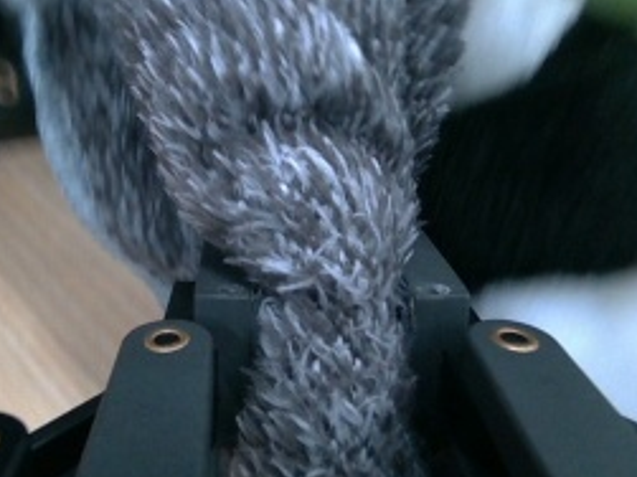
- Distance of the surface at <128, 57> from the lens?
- 7.9 cm from the camera.
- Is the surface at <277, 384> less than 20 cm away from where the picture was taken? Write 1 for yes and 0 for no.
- 1
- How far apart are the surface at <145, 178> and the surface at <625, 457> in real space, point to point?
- The distance is about 7.5 cm.
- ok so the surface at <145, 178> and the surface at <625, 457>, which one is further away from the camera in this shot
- The surface at <145, 178> lies farther out.
